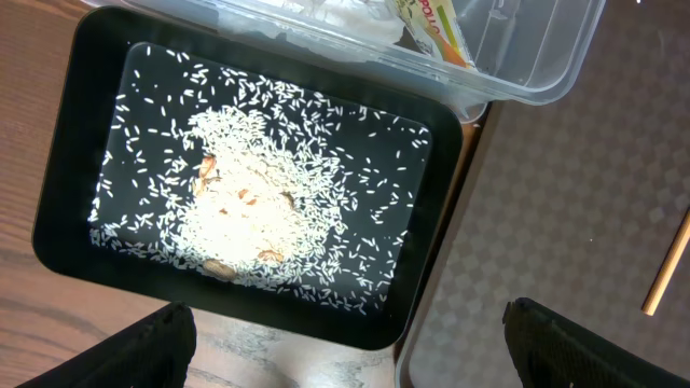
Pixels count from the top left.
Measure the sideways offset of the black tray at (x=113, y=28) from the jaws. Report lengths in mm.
left 164 mm
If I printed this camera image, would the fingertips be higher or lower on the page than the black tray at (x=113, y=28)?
lower
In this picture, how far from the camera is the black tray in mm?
244 mm
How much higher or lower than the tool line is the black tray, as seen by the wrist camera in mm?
up 70 mm
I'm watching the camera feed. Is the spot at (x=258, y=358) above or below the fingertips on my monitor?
below
